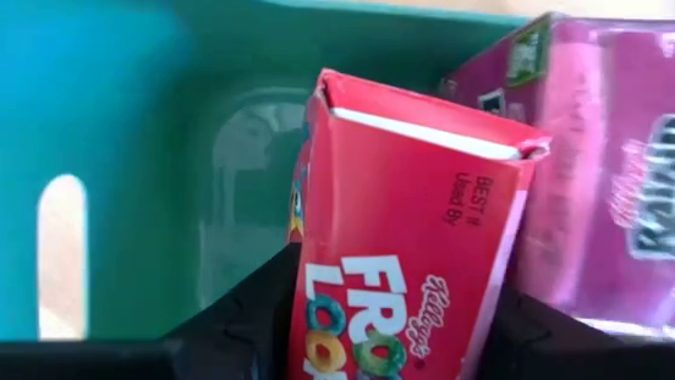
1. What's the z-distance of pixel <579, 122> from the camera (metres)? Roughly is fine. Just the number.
0.08
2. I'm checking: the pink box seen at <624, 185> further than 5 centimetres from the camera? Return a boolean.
true
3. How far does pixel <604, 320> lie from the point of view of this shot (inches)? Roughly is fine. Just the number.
3
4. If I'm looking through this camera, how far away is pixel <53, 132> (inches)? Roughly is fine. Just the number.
4
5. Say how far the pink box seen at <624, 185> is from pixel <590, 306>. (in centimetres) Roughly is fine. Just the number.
3
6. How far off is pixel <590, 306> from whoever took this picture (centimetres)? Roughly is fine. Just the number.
9
